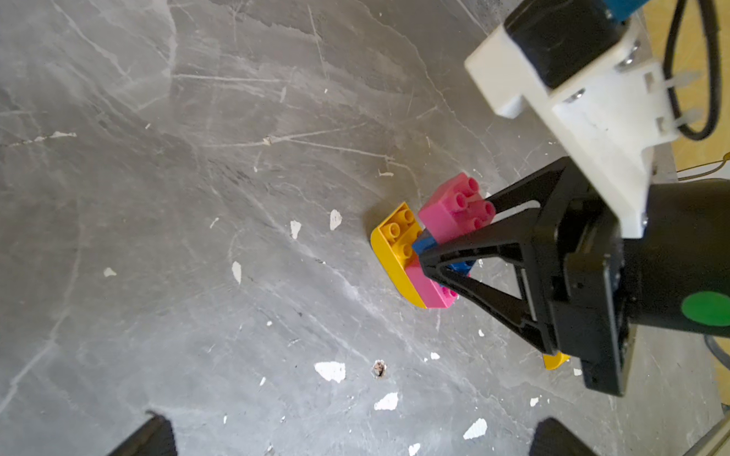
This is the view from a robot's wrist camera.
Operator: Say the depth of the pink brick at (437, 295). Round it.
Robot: Approximately 24 cm.
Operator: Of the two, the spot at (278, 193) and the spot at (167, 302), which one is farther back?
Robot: The spot at (278, 193).
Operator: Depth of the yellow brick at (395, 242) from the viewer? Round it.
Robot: Approximately 24 cm.
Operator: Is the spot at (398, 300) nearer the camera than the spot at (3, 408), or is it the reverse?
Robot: The spot at (3, 408).
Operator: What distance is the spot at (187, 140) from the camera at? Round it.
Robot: Approximately 20 cm.
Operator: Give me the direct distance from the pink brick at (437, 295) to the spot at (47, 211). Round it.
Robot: Approximately 21 cm.
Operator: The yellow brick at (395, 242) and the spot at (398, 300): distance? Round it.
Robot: Approximately 4 cm.
